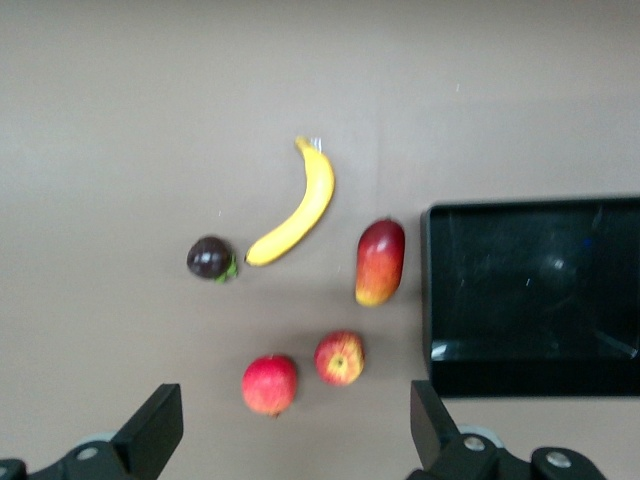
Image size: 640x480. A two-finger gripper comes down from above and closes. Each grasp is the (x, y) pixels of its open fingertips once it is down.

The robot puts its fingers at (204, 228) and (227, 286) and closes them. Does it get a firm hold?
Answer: Yes

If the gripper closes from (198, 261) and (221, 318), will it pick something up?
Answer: No

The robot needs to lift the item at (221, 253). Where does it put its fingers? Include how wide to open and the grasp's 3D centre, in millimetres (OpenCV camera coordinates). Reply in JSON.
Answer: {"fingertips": [[201, 230], [224, 286]], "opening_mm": 86, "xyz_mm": [-156, 20, 547]}

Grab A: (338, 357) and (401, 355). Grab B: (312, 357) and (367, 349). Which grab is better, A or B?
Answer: B

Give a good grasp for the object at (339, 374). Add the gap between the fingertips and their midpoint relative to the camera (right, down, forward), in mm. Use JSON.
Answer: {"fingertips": [[308, 350], [371, 357]], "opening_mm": 89, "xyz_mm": [23, 153, 541]}

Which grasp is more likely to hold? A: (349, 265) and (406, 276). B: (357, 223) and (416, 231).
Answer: A

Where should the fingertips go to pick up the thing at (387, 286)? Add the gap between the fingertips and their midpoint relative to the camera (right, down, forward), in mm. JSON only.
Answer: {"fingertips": [[349, 259], [409, 263]], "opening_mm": 82, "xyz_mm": [76, 23, 528]}

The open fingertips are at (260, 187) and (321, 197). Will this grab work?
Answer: No

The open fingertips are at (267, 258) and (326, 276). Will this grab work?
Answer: No

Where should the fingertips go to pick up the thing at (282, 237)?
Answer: [[290, 207], [327, 223]]

